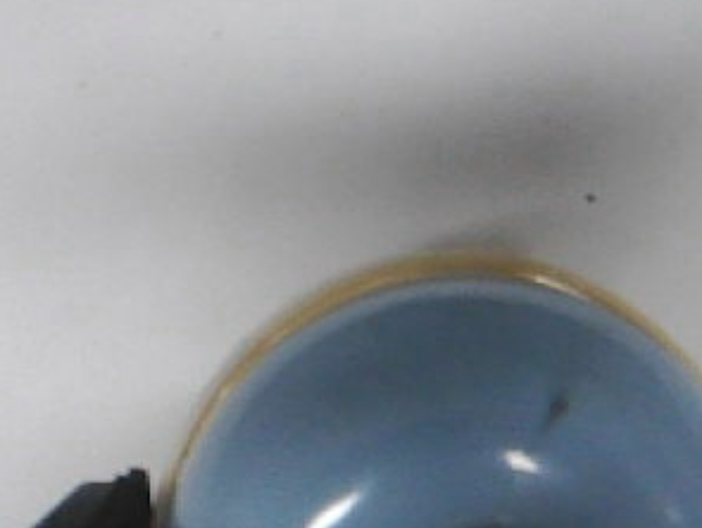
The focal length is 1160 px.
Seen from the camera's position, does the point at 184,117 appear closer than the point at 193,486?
No

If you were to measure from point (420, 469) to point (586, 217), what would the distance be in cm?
9.1

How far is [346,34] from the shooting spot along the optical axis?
0.17 meters

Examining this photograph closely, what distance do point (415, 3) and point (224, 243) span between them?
45 mm

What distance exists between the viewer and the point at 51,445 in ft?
0.57

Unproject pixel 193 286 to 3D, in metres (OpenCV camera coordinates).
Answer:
(-0.023, 0.003, 0.174)

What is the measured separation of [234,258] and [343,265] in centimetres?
1.6

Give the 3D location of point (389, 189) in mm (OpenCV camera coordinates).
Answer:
(6, -11, 174)

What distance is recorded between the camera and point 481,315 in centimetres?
9.6

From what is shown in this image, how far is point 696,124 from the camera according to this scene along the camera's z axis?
17.2 centimetres

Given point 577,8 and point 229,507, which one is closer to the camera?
point 229,507

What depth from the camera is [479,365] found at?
0.09 meters

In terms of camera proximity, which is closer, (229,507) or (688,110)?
(229,507)

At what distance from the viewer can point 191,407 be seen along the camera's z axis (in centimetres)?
17.4

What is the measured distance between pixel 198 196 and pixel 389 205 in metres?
0.03

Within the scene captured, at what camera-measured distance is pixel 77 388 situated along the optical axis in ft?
0.57

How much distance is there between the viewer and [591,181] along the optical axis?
0.17 m

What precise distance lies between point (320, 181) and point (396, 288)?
0.07 m

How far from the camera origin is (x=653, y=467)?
3.58 inches

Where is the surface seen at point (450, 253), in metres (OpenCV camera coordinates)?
(0.015, -0.002, 0.173)
